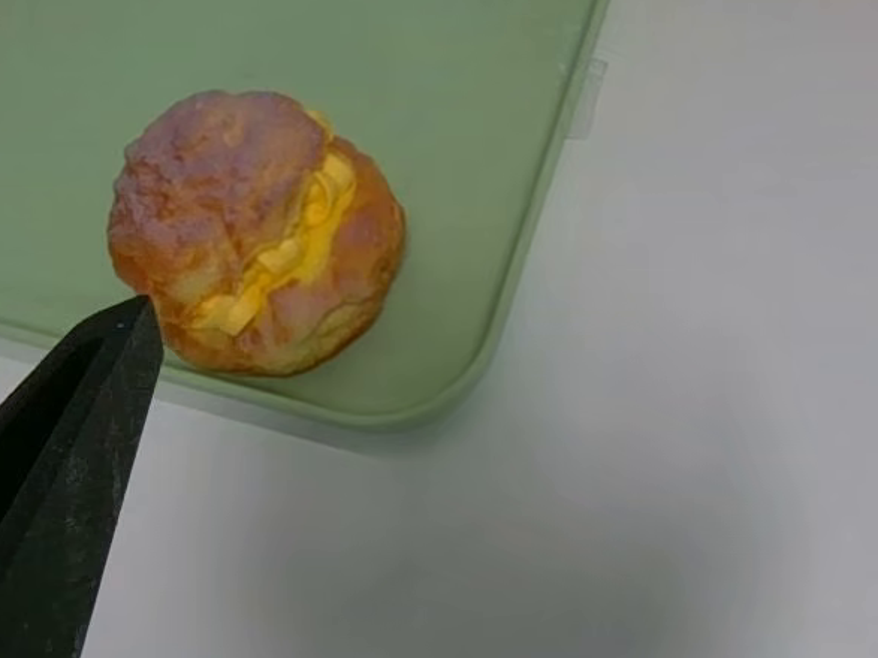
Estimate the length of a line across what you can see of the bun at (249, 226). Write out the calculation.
Actual size ≈ 7.5 cm
Edges: (160, 115), (345, 346)
Size in pixels = √((345 − 160)² + (346 − 115)²) = 296 px
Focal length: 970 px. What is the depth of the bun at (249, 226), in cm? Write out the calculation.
Depth = focal length × actual size ÷ size in pixels = 970 × 7.5 ÷ 296 = 24.6 cm
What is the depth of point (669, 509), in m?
0.246
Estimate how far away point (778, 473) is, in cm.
24.5
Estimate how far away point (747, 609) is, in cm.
23.3
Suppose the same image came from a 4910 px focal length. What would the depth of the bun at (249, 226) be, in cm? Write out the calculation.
Depth = focal length × actual size ÷ size in pixels = 4910 × 7.5 ÷ 296 = 124.4 cm
